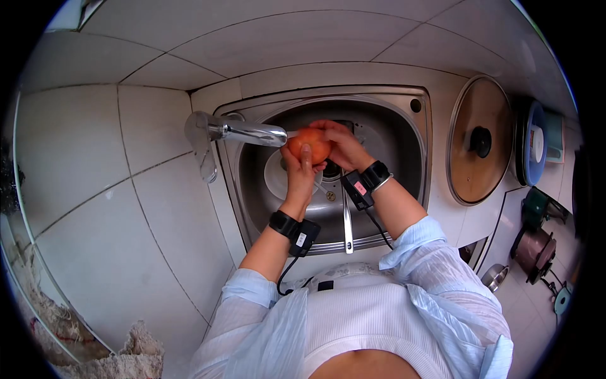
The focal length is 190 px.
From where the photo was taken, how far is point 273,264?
1.112ft

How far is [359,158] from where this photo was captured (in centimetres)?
32.9

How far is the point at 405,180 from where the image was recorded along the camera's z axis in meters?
0.497

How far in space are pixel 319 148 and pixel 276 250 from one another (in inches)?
8.24

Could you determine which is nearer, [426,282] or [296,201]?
[426,282]

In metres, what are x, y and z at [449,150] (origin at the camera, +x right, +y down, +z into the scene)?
(0.322, -0.090, 0.292)

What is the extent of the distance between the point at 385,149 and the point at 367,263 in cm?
31.2

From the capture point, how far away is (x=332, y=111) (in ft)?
1.654

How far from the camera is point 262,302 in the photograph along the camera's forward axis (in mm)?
286

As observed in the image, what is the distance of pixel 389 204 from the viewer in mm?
306

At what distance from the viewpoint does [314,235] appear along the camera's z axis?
13.04 inches

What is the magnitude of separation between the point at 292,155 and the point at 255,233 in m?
0.214

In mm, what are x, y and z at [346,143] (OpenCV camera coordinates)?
(95, -91, 325)

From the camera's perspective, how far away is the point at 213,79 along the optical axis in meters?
0.330

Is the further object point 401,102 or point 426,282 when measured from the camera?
point 401,102

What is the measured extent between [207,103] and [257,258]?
33.6cm

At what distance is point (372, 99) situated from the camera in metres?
0.343

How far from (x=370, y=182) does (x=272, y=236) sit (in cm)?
20.3

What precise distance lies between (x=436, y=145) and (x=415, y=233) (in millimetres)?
249

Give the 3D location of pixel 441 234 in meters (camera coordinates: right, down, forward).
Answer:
(0.249, 0.066, 0.247)
